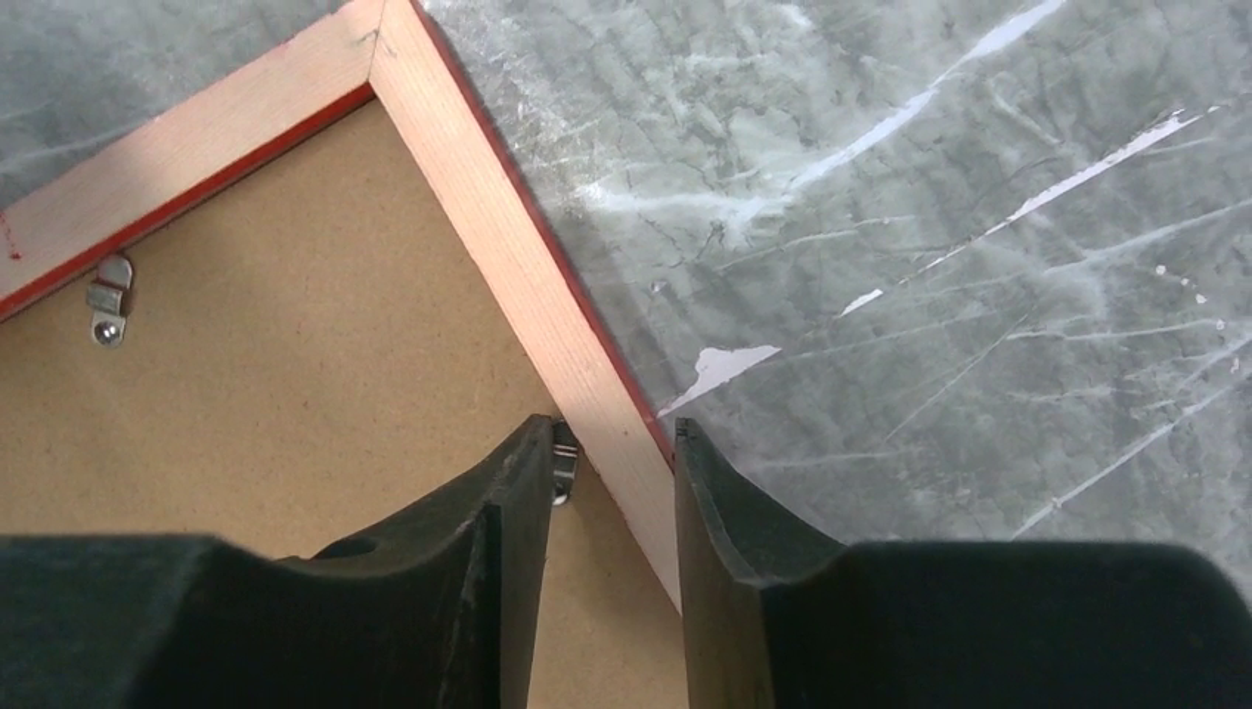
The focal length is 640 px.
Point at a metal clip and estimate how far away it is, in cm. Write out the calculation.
Position in the image: (115, 272)
Endpoints: (101, 344), (114, 256)
Span in pixels = sqrt((114 - 101)^2 + (344 - 256)^2) = 89 px
Real span: about 2.2 cm
Distance from the camera = focal length * real span / span in pixels = 640 * 2.2 / 89 = 15.8 cm
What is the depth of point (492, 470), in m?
0.107
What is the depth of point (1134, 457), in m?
0.167
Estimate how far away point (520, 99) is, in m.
0.152
